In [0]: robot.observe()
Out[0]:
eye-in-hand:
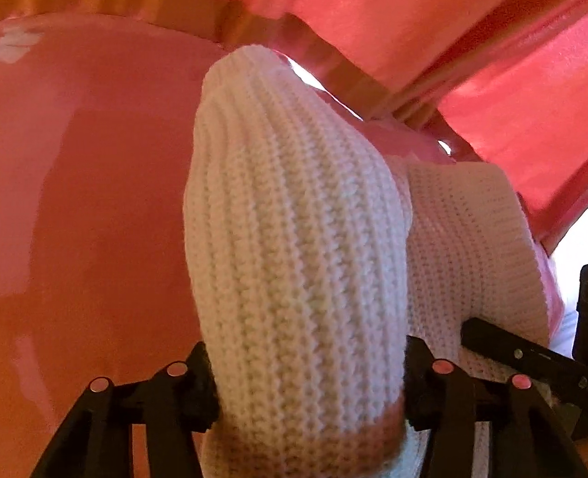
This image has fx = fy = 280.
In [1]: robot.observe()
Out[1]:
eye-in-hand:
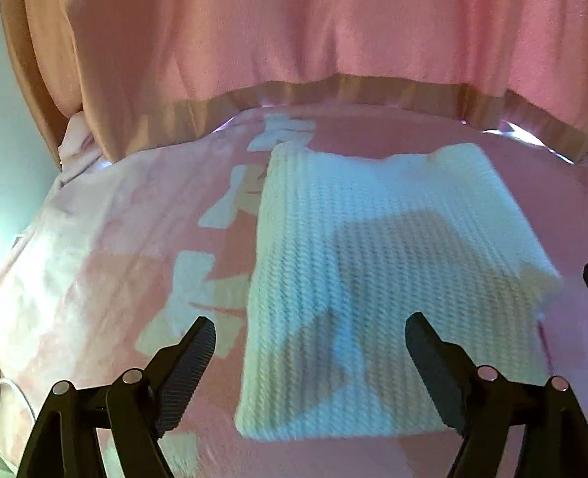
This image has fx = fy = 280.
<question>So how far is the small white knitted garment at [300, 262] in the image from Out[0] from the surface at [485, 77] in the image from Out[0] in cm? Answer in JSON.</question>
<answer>{"result_cm": 59.3}</answer>
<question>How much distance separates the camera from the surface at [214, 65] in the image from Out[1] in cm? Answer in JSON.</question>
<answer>{"result_cm": 33.3}</answer>
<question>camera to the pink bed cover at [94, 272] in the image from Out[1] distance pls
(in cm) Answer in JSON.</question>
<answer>{"result_cm": 27.5}</answer>
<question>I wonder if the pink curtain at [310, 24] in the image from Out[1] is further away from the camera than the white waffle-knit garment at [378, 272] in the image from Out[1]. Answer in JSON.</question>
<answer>{"result": true}</answer>
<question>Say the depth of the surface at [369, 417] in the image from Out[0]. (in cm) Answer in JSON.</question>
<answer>{"result_cm": 7.1}</answer>
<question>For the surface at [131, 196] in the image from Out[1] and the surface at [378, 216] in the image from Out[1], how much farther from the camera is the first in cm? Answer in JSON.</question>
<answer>{"result_cm": 15.8}</answer>
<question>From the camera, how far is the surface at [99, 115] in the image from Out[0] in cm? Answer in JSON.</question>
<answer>{"result_cm": 18.7}</answer>
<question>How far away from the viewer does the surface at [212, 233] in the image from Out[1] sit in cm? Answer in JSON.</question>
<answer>{"result_cm": 29.5}</answer>
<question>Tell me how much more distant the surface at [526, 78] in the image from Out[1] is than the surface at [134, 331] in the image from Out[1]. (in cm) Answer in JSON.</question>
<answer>{"result_cm": 5.5}</answer>
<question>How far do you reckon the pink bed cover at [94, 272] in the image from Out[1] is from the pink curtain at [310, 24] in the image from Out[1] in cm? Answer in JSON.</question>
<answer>{"result_cm": 42.2}</answer>
